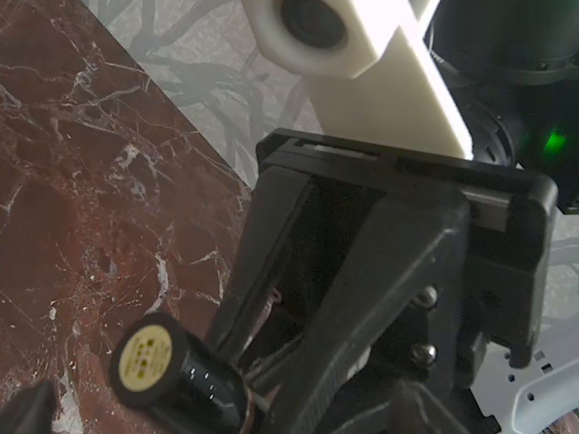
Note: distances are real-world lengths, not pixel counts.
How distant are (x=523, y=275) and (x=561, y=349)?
34.7 cm

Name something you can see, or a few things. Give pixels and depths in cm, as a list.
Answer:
- black lipstick [180, 376]: 9.3 cm

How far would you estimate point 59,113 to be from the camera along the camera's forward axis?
0.470 m

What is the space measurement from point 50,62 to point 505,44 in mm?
504

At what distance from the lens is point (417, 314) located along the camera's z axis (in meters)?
0.145

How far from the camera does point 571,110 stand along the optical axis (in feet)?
0.706

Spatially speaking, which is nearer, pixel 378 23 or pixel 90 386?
pixel 378 23

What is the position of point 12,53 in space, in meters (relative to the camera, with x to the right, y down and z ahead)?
(-0.311, -0.170, 0.460)

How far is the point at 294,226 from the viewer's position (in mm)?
152

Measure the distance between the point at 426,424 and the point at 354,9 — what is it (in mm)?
77

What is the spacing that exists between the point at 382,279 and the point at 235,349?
0.045 meters

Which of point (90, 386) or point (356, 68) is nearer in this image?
point (356, 68)

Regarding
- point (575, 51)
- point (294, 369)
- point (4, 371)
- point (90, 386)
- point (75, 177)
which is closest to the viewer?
point (294, 369)

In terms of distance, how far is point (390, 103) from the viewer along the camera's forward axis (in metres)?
0.145

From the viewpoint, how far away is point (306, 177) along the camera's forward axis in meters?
0.158

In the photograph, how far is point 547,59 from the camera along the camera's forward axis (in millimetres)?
181

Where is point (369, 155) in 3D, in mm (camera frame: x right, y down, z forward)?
(26, -21, 163)

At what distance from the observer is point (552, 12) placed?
169 millimetres
